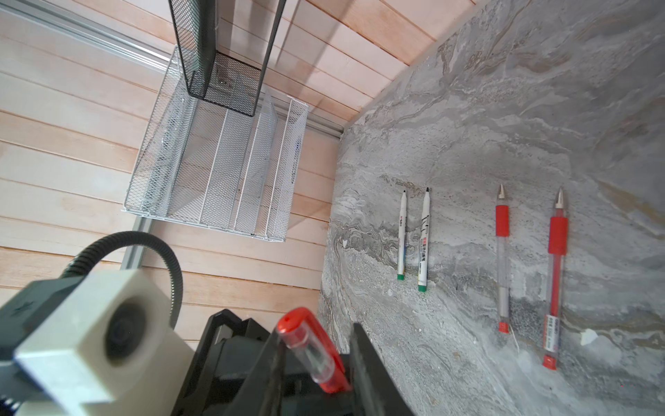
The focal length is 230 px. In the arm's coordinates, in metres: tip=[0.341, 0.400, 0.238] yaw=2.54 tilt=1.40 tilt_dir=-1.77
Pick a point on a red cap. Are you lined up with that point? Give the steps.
Red cap: at (548, 361)
Spot straight below the gripper: (313, 336)
Error right in the picture ≈ -0.027 m (as if seen from straight overhead; perspective puts the point's pixel right of the landing spot)
Error up in the picture ≈ 0.001 m
Picture right, in the arm's axes = (cos(yaw), sin(yaw)) = (cos(2.54), sin(2.54)) = (-0.824, 0.566)
Picture up, in the arm's axes = (-sin(yaw), cos(yaw)) = (-0.566, -0.824)
Move = error right × picture right + error up × picture up = -0.027 × (-0.824, 0.566) + 0.001 × (-0.566, -0.824) = (0.022, -0.016) m
Goal = tip + move = (0.341, 0.400) + (0.022, -0.016) = (0.363, 0.384) m
Length of the move = √(0.022² + (-0.016)²) = 0.027 m
Lined up (within 0.02 m)? 0.027 ≥ 0.02, so no
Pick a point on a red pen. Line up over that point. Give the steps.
Red pen: at (557, 249)
Spot straight below the gripper: (313, 336)
Error right in the picture ≈ 0.020 m
Error up in the picture ≈ 0.070 m
Picture right, in the arm's axes = (cos(yaw), sin(yaw)) = (cos(2.54), sin(2.54)) = (-0.824, 0.566)
Picture up, in the arm's axes = (-sin(yaw), cos(yaw)) = (-0.566, -0.824)
Move = error right × picture right + error up × picture up = 0.020 × (-0.824, 0.566) + 0.070 × (-0.566, -0.824) = (-0.056, -0.046) m
Goal = tip + move = (0.341, 0.400) + (-0.056, -0.046) = (0.285, 0.354) m
Length of the move = √((-0.056)² + (-0.046)²) = 0.072 m
Lined up before the move (within 0.02 m)? 0.072 ≥ 0.02, so no
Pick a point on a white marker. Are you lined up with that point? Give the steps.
White marker: at (426, 201)
Spot straight below the gripper: (313, 336)
Error right in the picture ≈ -0.075 m (as if seen from straight overhead; perspective puts the point's pixel right of the landing spot)
Error up in the picture ≈ 0.186 m
Picture right, in the arm's axes = (cos(yaw), sin(yaw)) = (cos(2.54), sin(2.54)) = (-0.824, 0.566)
Picture up, in the arm's axes = (-sin(yaw), cos(yaw)) = (-0.566, -0.824)
Move = error right × picture right + error up × picture up = -0.075 × (-0.824, 0.566) + 0.186 × (-0.566, -0.824) = (-0.043, -0.196) m
Goal = tip + move = (0.341, 0.400) + (-0.043, -0.196) = (0.298, 0.204) m
Length of the move = √((-0.043)² + (-0.196)²) = 0.201 m
Lined up (within 0.02 m)? 0.201 ≥ 0.02, so no
